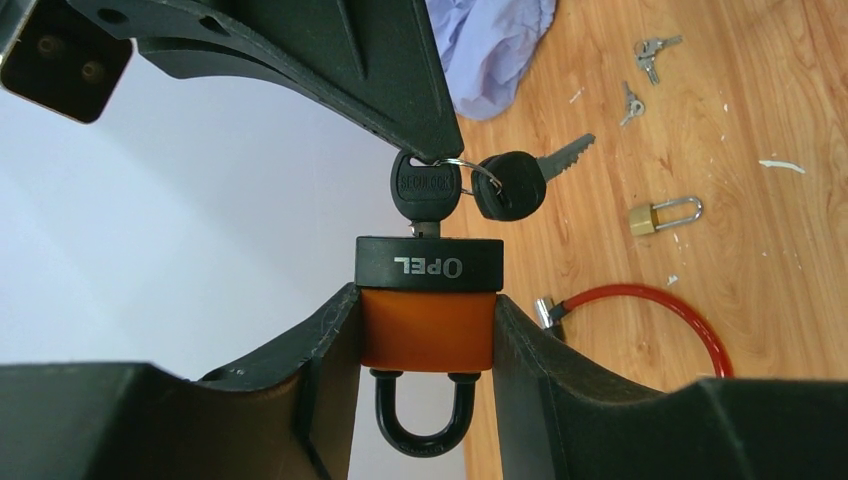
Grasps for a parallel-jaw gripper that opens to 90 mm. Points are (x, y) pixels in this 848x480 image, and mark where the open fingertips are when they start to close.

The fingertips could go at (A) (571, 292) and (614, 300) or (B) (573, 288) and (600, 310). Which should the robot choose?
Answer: B

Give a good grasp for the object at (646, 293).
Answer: [[618, 306], [620, 273]]

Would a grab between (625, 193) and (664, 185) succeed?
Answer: No

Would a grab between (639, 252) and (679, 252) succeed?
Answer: No

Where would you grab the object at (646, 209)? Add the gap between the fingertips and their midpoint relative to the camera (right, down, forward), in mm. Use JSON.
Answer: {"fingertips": [[628, 226], [666, 213]], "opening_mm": 47, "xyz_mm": [226, -25, 451]}

